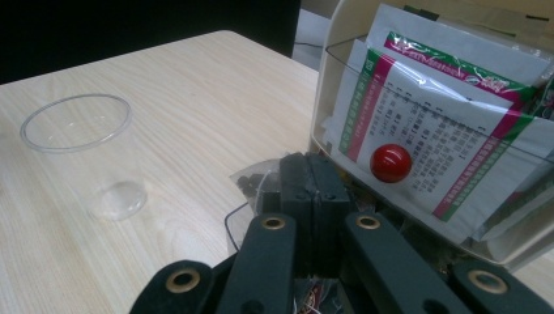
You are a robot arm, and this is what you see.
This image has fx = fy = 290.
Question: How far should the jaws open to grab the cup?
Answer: Approximately 0.067 m.

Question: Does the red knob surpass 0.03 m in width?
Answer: nope

